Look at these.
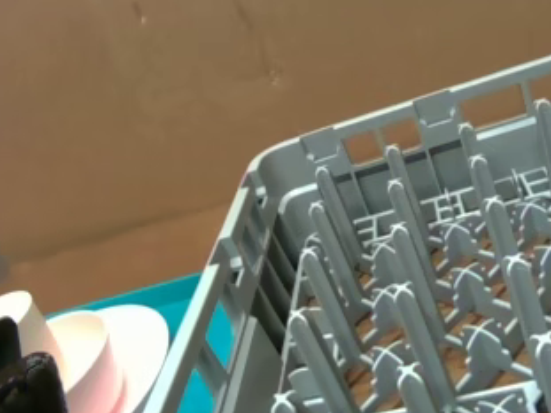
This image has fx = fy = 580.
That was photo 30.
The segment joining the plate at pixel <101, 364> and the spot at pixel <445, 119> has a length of 30.2 centimetres.
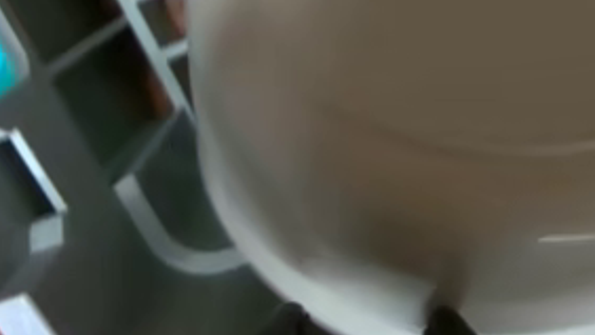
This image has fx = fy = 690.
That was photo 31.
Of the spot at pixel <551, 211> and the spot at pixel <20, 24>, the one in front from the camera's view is the spot at pixel <551, 211>.
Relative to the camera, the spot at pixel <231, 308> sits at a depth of 16.3 centimetres.
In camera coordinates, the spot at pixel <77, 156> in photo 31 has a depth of 15.9 centimetres.
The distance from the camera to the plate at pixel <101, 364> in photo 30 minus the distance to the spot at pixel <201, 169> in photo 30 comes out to -25.5 centimetres.
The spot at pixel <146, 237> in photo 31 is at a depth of 17.2 centimetres.
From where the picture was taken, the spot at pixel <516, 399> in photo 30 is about 27.3 centimetres away.
